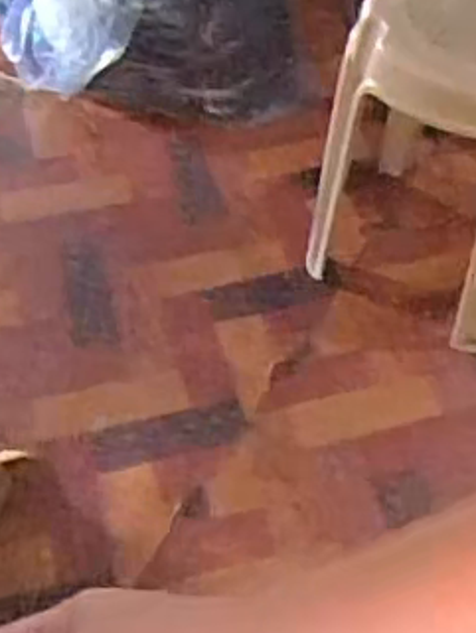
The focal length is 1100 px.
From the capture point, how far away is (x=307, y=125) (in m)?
1.845

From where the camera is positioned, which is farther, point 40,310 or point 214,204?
point 214,204

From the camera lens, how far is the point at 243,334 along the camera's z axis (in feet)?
5.309

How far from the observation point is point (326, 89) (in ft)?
6.174

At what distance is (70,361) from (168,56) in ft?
1.699

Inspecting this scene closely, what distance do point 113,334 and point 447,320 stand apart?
0.491 metres

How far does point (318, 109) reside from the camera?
1854 millimetres

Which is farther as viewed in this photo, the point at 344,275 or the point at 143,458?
the point at 344,275

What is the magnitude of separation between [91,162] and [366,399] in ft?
2.177

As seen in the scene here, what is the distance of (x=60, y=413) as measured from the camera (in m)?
1.503

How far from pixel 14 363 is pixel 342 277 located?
0.507m

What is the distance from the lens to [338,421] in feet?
4.919

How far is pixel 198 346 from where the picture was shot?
159.9 cm

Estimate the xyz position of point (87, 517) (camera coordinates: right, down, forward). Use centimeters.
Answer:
(-19.0, 25.5, 141.8)

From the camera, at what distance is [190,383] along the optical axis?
60.75 inches

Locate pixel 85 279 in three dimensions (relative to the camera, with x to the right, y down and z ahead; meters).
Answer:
(-0.230, -0.057, 1.675)

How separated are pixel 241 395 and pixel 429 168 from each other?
58.3cm

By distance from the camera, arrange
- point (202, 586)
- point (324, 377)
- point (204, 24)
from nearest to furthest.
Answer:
1. point (202, 586)
2. point (324, 377)
3. point (204, 24)

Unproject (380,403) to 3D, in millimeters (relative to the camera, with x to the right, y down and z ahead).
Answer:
(196, 119, 1515)

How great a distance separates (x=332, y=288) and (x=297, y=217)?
16.0 centimetres

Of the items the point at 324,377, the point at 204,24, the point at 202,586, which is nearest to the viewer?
the point at 202,586

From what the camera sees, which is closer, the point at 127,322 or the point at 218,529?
the point at 218,529

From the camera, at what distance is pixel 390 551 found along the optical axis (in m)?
0.342
